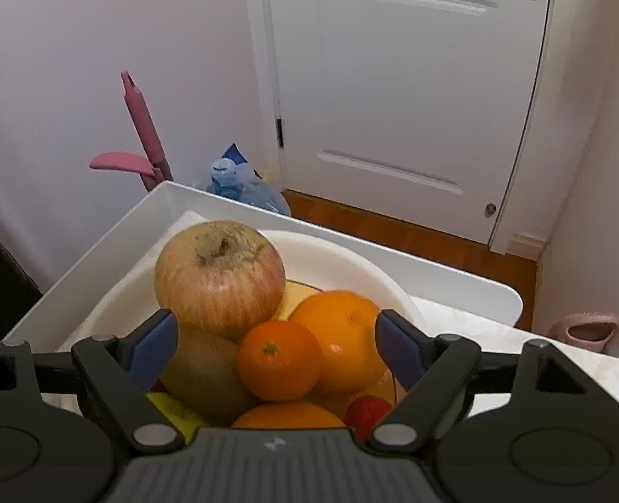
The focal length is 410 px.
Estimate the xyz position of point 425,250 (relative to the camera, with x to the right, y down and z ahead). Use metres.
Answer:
(0.383, 0.000, 1.315)

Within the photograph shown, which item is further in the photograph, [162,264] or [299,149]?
[299,149]

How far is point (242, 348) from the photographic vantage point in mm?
172

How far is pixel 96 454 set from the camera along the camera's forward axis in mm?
49

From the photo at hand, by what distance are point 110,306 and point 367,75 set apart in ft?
3.38

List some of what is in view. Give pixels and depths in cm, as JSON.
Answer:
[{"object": "white bowl", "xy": [356, 261], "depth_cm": 24.5}, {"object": "white tray", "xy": [213, 206], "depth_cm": 29.3}, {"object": "kiwi", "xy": [208, 376], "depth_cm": 17.4}, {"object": "small mandarin", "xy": [279, 360], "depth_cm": 16.1}, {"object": "big apple", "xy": [220, 286], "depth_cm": 19.5}]

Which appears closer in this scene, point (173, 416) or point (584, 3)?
point (173, 416)

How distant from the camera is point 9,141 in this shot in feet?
1.78

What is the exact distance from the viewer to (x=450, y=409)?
0.230 ft

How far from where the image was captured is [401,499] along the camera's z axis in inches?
1.83

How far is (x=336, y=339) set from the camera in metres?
0.19

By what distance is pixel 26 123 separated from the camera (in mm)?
566

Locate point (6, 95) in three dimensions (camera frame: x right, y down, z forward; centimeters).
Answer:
(-50.3, -25.5, 50.7)

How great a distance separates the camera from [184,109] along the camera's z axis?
0.96m

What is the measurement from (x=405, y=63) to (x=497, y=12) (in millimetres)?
297

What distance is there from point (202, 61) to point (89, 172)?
1.423 feet

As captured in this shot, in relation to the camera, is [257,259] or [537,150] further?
[537,150]

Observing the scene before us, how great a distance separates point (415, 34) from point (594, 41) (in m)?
0.47
